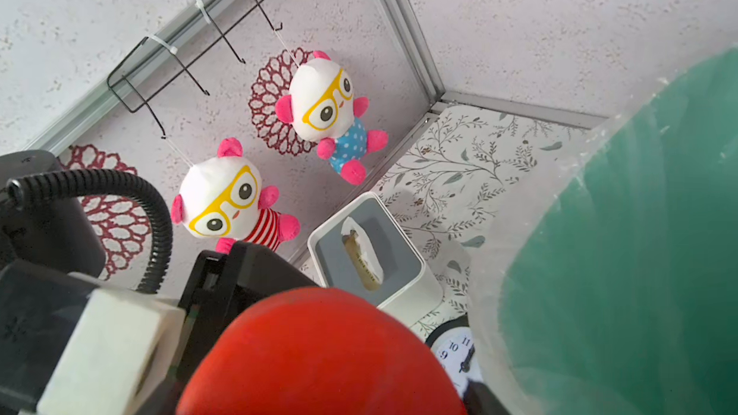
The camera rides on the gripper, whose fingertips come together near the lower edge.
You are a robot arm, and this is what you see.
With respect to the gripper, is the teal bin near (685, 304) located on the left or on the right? The teal bin? right.
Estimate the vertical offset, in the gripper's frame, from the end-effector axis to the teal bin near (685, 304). It's 7.9 cm down in the gripper's frame.
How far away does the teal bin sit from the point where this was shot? I'd say 23.6 cm.
